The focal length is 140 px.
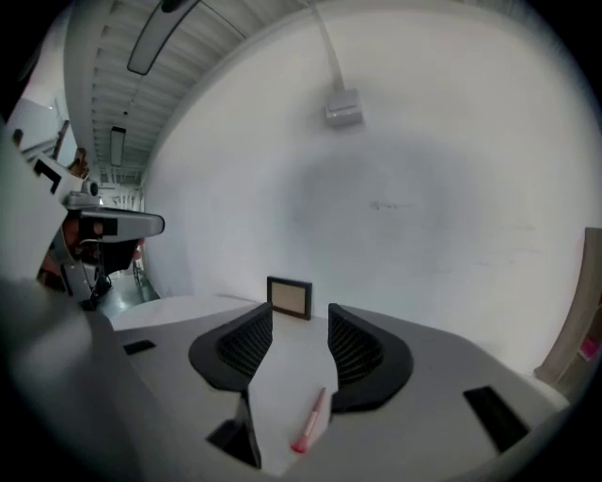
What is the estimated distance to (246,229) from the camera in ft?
1.573

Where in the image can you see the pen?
[309, 421]

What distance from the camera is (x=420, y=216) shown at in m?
0.252

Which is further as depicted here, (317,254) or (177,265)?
(177,265)

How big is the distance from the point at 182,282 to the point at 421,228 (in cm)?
135.6

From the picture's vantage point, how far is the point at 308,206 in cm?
37.0

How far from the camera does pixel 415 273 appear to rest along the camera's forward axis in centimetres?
26.5

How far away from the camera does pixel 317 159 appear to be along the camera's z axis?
0.345 metres

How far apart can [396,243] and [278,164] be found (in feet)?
1.259

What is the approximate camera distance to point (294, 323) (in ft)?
1.204

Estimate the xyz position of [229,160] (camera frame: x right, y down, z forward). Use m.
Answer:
(-0.283, -0.311, 0.500)

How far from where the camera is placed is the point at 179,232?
806mm

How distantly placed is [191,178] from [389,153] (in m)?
0.943

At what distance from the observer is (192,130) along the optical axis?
2.247 feet

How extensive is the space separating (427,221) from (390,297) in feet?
0.642

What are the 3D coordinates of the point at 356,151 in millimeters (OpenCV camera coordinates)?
(137, -209, 300)

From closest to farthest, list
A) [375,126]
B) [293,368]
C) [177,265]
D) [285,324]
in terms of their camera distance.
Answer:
[293,368], [375,126], [285,324], [177,265]

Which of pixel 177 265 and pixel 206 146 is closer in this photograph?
pixel 206 146
